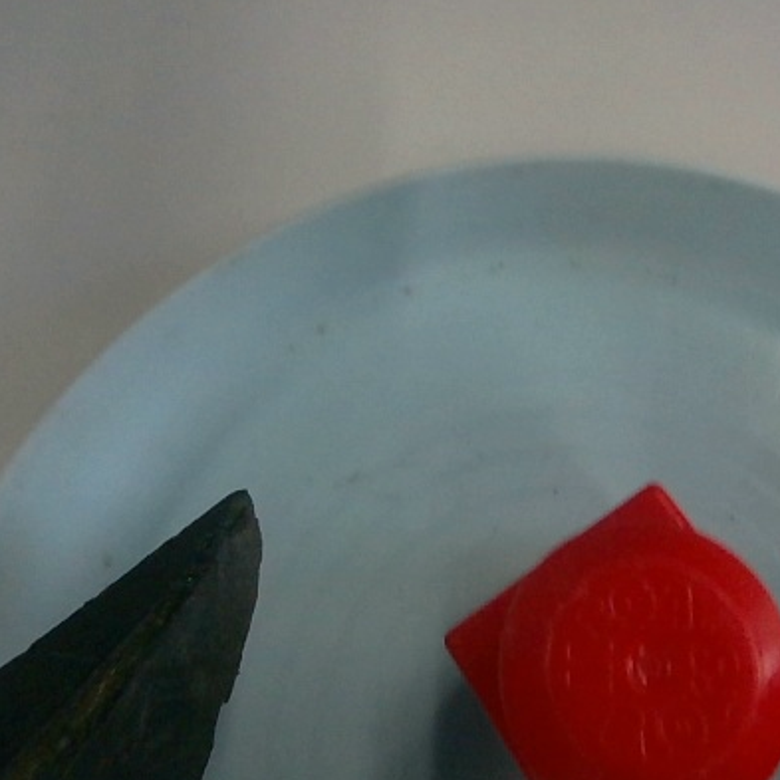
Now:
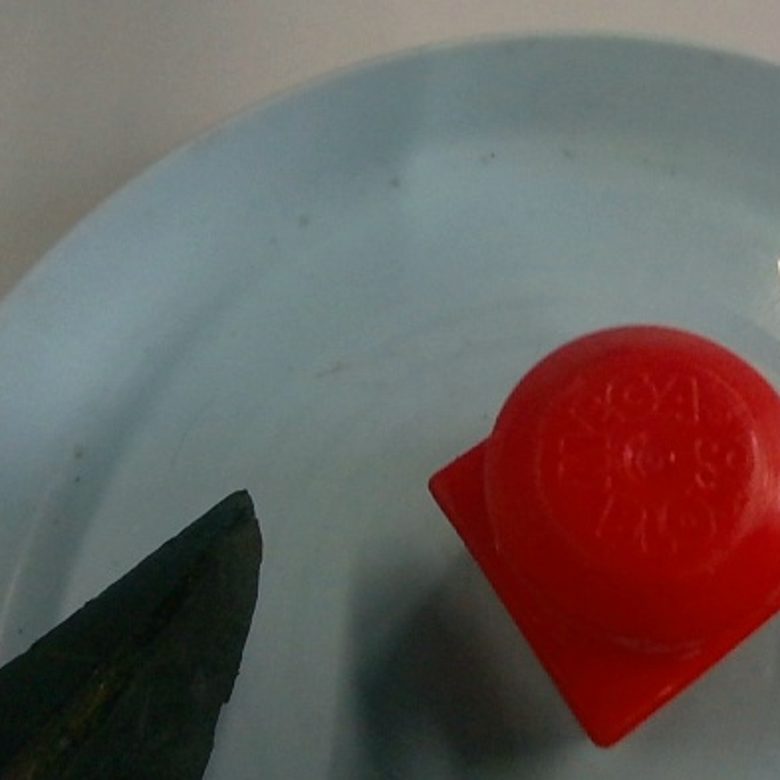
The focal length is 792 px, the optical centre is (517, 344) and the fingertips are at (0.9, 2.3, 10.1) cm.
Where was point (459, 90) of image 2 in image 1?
[465, 205]
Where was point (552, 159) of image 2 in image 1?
[559, 269]
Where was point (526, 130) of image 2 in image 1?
[532, 243]
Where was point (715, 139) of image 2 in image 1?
[716, 255]
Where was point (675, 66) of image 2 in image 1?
[676, 186]
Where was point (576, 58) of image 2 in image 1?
[579, 177]
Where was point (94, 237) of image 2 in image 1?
[120, 357]
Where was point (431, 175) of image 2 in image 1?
[441, 284]
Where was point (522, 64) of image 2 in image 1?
[527, 182]
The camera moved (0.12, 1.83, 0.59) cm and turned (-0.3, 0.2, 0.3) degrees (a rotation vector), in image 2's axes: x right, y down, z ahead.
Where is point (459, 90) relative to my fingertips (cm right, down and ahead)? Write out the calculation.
Same point in image 1: (465, 205)
Lens distortion: small
Without the rotation = (465, 205) rotated by (0.3, -0.2, -0.3) degrees = (461, 201)
Disparity in y = 201 - 90 = 111 px
Pixels from centre = 201 - 344 = -143 px
Depth = (focal length × move down - pixels from centre × move ahead) / disparity = (792 × 1.83 - (-143) × 0.59) / 111 = (1449.36 - (-84.37)) / 111 = 1533.73 / 111 = 13.8 cm
Right of the camera = (x - centre x) × depth / focal length = (459 - 517) × 13.8 / 792 = -1.0 cm
Down from the camera = (y - centre y) × depth / focal length = (90 - 344) × 13.8 / 792 = -4.4 cm
Offset = (right, down, depth) - fingertips = (-1.0, -4.4, 13.8) - (0.9, 2.3, 10.1) = (-1.9, -6.7, 3.7) cm
Between the fingers? no
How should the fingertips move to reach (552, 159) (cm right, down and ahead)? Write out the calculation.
Same point in image 1: (559, 269)
Lens distortion: small
Without the rotation = (559, 269) rotated by (0.3, -0.2, -0.3) degrees = (556, 265)
Disparity in y = 265 - 159 = 106 px
Pixels from centre = 265 - 344 = -79 px
Depth = (focal length × move down - pixels from centre × move ahead) / disparity = (792 × 1.83 - (-79) × 0.59) / 106 = (1449.36 - (-46.61)) / 106 = 1495.97 / 106 = 14.1 cm
Right of the camera = (x - centre x) × depth / focal length = (552 - 517) × 14.1 / 792 = 0.6 cm
Down from the camera = (y - centre y) × depth / focal length = (159 - 344) × 14.1 / 792 = -3.3 cm
Offset = (right, down, depth) - fingertips = (0.6, -3.3, 14.1) - (0.9, 2.3, 10.1) = (-0.3, -5.6, 4.0) cm
Between the fingers? no
